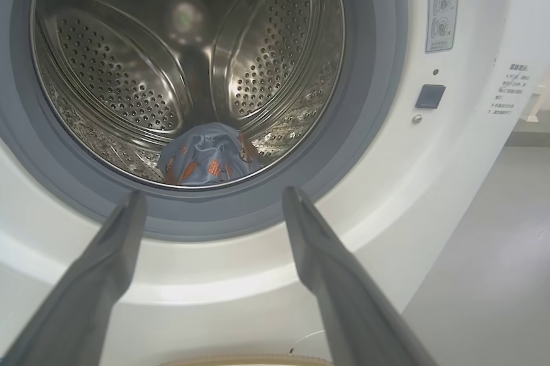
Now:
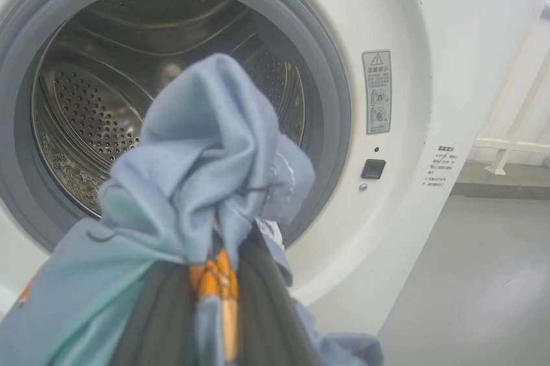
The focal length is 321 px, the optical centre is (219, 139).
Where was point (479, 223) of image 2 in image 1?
[511, 172]
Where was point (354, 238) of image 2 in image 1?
[402, 179]
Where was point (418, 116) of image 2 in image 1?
[488, 28]
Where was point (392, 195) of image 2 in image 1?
[450, 127]
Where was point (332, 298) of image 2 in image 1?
[376, 245]
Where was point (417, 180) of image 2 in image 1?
[482, 107]
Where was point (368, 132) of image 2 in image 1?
[427, 50]
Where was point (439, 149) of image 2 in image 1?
[511, 68]
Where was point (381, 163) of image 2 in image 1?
[439, 89]
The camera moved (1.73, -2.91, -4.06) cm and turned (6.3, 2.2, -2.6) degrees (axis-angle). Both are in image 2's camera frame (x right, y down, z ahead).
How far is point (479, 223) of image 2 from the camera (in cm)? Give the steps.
Match in image 1: (511, 172)
Lens distortion: too large to triangulate
Depth: about 106.0 cm
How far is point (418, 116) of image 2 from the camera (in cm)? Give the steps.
Match in image 1: (488, 28)
Lens distortion: too large to triangulate
Depth: about 29.6 cm
